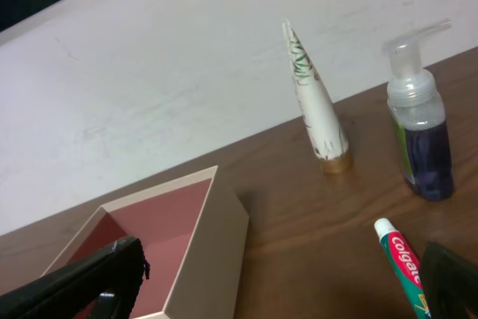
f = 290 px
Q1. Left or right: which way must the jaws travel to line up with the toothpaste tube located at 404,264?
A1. right

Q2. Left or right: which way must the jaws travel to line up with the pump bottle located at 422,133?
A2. right

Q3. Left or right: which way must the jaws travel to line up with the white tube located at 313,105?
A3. right

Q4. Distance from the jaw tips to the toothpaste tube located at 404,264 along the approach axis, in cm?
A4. 10.7 centimetres

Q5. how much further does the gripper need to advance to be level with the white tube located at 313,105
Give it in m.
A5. 0.278 metres

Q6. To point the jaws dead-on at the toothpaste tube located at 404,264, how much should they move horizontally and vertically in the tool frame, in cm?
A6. right 10.4 centimetres, down 10.6 centimetres

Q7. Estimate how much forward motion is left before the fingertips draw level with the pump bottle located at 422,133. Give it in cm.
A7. 17.4 centimetres

